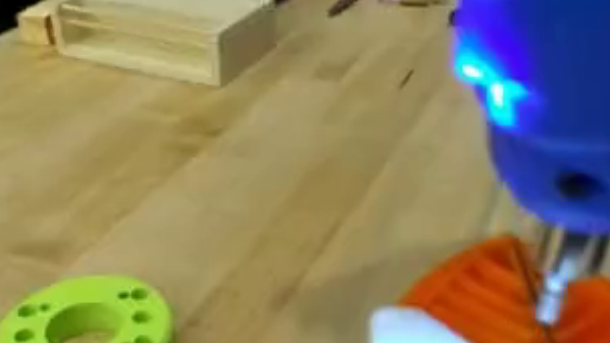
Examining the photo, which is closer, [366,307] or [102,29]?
[366,307]

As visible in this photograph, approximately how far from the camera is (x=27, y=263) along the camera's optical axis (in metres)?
0.455

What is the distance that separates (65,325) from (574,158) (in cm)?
34.7

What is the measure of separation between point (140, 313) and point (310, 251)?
121 millimetres

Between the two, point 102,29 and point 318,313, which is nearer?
point 318,313

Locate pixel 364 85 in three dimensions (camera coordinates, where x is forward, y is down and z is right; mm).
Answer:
(682, -79, 56)

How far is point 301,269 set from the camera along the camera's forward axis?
1.471ft

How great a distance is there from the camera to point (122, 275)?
44.3cm

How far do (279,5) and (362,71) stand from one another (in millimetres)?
215

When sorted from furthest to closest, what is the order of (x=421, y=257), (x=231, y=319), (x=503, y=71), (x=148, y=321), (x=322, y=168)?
(x=322, y=168), (x=421, y=257), (x=231, y=319), (x=148, y=321), (x=503, y=71)

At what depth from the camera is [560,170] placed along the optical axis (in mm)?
95

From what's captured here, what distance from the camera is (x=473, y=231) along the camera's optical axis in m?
0.485

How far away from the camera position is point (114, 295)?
398 mm

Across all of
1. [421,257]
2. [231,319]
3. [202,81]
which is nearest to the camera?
[231,319]

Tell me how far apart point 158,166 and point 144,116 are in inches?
3.48

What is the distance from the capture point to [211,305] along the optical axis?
0.419 meters

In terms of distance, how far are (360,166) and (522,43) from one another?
46.9cm

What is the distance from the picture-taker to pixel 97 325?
0.396 meters

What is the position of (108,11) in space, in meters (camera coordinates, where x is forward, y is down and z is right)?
(0.715, -0.152, -0.186)

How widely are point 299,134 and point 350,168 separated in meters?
0.067

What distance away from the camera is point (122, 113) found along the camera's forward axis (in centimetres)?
63.1

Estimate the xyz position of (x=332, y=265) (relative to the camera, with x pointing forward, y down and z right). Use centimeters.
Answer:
(45.2, 5.8, 1.7)

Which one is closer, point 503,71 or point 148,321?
point 503,71
